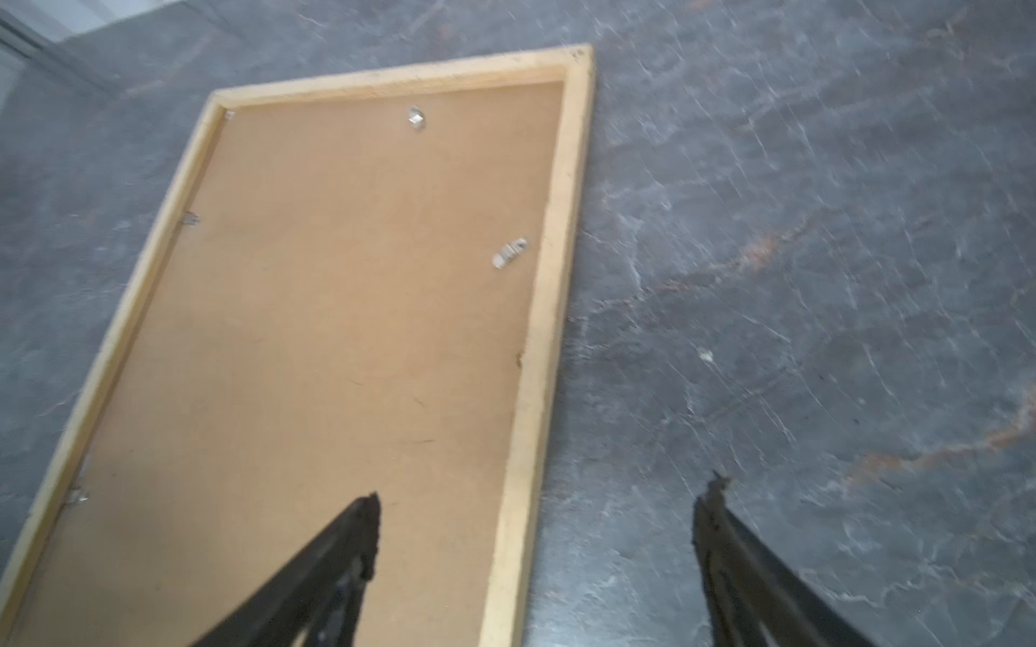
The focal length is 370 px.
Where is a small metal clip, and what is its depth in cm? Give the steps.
Pixel: (519, 243)
Edge pixels: (493, 265), (525, 238)
Span in pixels = sqrt((525 - 493)^2 + (265 - 238)^2) = 42 px
True span: about 2.3 cm
Depth = focal length * true span / span in pixels = 370 * 2.3 / 42 = 20.3 cm
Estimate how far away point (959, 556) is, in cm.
13.9
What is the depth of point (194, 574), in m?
0.208
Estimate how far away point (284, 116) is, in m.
0.298
